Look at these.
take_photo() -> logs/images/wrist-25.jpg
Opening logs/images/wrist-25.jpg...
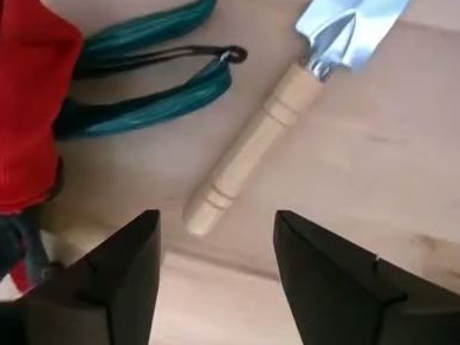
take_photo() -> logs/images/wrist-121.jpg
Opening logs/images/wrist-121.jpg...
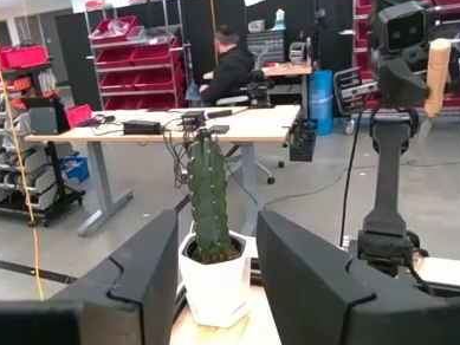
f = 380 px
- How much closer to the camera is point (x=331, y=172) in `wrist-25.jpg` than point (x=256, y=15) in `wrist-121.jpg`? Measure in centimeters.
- 484.8 centimetres
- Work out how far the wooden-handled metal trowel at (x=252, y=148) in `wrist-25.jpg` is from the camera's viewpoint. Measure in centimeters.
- 17.7 centimetres
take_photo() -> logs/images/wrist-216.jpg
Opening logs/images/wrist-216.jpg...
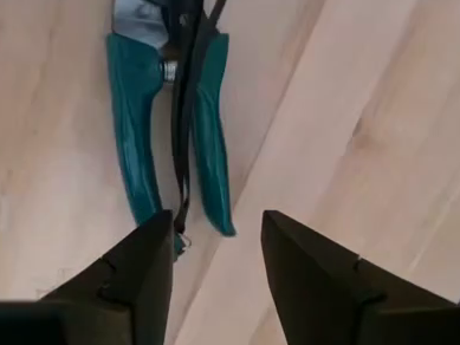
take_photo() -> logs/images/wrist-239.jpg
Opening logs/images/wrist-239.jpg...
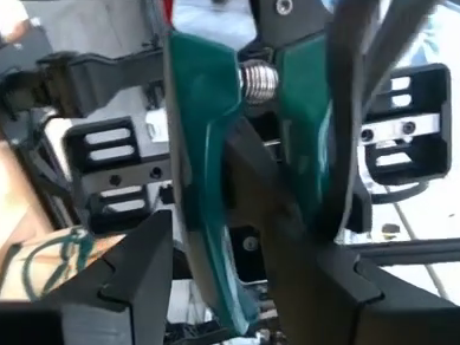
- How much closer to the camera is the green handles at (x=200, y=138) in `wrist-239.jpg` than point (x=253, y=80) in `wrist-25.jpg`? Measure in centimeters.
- 7.5 centimetres
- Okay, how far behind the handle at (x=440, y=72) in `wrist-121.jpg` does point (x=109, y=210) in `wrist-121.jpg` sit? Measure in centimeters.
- 266.2 centimetres
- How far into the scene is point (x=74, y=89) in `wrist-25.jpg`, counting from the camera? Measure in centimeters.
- 18.3 centimetres
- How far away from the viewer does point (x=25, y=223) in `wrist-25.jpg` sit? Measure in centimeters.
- 14.4 centimetres
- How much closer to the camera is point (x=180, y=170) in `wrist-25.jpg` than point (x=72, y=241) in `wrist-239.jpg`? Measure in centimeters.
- 28.6 centimetres
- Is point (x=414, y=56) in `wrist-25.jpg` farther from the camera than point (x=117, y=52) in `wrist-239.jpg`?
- no
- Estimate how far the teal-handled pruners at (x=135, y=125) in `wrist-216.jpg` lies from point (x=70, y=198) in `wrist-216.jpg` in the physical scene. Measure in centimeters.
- 4.9 centimetres
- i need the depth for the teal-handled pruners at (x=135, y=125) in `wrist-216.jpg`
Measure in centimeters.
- 14.5 centimetres
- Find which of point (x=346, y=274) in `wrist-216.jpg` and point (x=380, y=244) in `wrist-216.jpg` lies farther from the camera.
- point (x=380, y=244) in `wrist-216.jpg`
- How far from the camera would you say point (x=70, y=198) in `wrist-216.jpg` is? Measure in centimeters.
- 16.4 centimetres
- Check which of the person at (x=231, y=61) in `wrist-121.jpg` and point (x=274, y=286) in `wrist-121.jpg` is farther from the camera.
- the person at (x=231, y=61) in `wrist-121.jpg`
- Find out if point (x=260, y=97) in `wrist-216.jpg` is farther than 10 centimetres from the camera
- yes
